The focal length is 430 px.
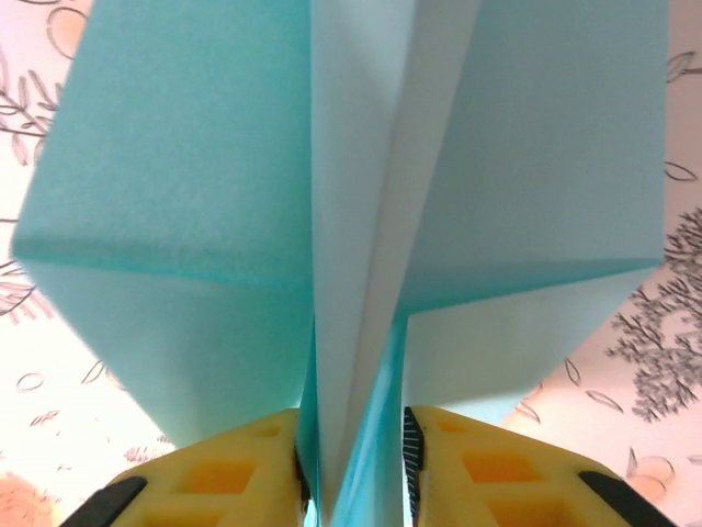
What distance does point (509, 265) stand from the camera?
8.8 centimetres

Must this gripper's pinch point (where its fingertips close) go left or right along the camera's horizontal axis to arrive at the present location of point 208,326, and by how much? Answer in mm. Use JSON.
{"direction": "left", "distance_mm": 34}

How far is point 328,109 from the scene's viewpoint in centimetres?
7.8

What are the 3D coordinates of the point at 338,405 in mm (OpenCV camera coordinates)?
(-3, 28, 83)

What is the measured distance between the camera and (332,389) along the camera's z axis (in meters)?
0.084

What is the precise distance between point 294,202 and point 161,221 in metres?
0.028

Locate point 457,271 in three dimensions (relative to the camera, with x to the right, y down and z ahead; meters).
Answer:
(0.021, 0.002, 0.088)

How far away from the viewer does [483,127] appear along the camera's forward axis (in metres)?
0.081

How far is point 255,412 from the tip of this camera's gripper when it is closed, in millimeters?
30

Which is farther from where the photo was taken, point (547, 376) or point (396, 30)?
point (547, 376)

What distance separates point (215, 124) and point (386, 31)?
37mm

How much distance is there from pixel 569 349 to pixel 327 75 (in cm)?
7.9

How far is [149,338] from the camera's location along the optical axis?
100 mm

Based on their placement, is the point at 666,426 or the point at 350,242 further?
the point at 666,426

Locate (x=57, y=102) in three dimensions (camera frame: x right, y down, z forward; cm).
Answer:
(-6.1, -3.3, 8.7)

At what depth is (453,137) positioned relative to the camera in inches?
3.21

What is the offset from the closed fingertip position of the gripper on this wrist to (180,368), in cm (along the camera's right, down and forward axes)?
(-4.3, -1.0, 1.0)

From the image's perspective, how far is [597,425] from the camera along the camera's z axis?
10.3 cm

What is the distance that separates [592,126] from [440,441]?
0.065m

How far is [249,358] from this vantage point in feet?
0.330

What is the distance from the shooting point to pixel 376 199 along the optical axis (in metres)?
0.079

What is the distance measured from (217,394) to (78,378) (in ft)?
0.121

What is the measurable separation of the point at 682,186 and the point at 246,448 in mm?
97

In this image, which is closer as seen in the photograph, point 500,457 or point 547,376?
point 500,457

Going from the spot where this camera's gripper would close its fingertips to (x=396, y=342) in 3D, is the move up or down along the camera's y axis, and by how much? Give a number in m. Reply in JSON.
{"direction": "up", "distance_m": 0.019}
